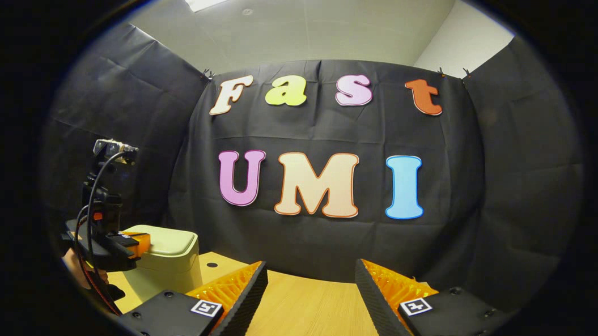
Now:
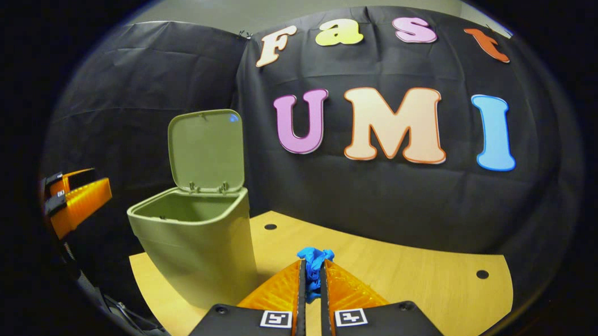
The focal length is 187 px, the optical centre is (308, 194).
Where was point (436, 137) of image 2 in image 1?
[350, 197]
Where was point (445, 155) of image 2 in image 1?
[358, 210]
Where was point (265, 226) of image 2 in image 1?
[207, 264]
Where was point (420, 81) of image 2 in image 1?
[344, 146]
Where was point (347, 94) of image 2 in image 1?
[280, 158]
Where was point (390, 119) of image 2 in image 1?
[313, 182]
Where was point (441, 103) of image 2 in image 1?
[359, 167]
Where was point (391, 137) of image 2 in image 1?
[313, 196]
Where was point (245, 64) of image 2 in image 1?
[200, 109]
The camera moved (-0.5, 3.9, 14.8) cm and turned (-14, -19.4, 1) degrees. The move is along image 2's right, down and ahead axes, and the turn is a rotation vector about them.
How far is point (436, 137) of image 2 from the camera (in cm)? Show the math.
In image 1: (350, 197)
Lens distortion: too large to triangulate
Depth by eye ≈ 47.2 cm
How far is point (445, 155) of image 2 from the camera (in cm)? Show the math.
In image 1: (358, 210)
Lens distortion: too large to triangulate
Depth by eye ≈ 46.6 cm
